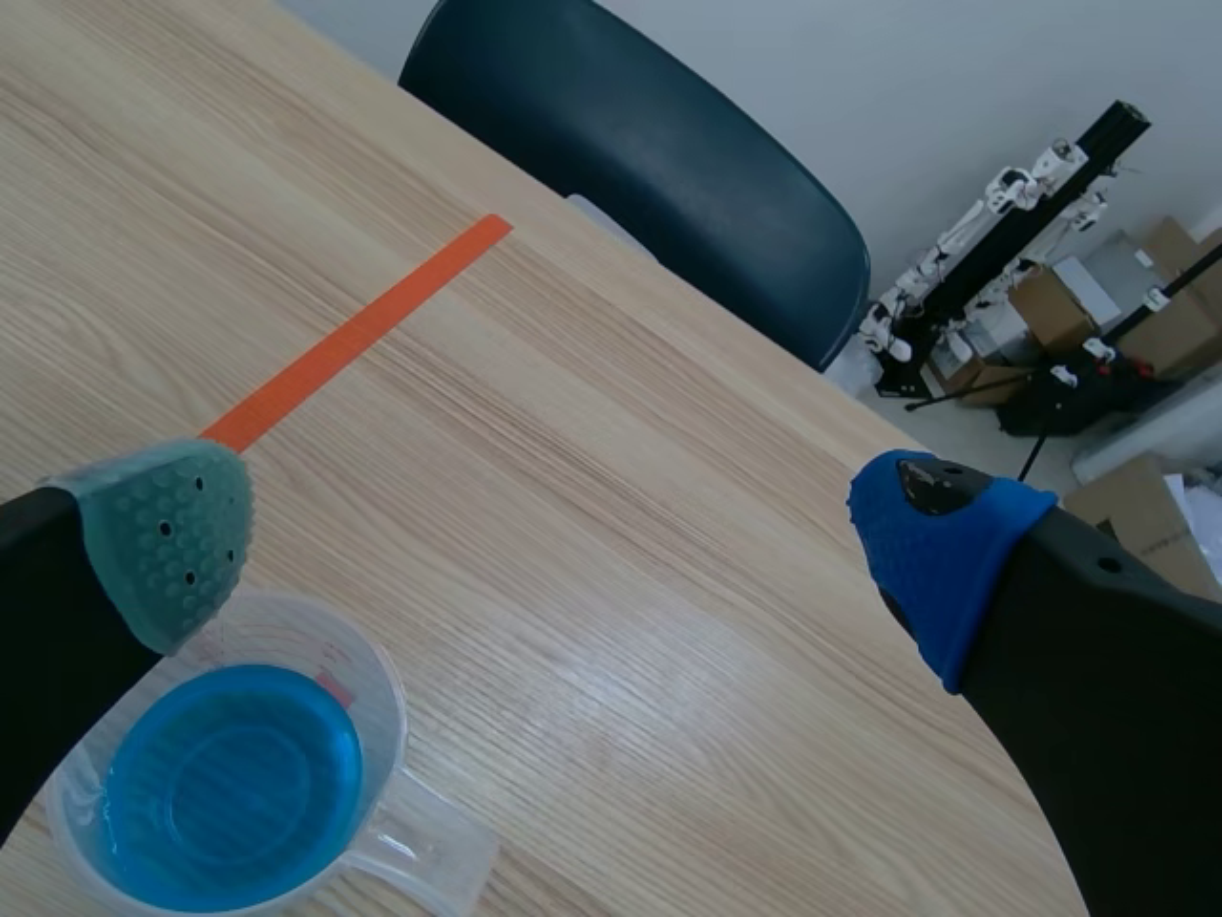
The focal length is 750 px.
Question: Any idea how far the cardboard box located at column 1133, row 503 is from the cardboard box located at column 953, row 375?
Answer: Around 50 centimetres.

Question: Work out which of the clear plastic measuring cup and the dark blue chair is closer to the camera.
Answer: The clear plastic measuring cup.

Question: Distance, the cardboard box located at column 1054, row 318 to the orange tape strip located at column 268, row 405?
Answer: Around 194 centimetres.

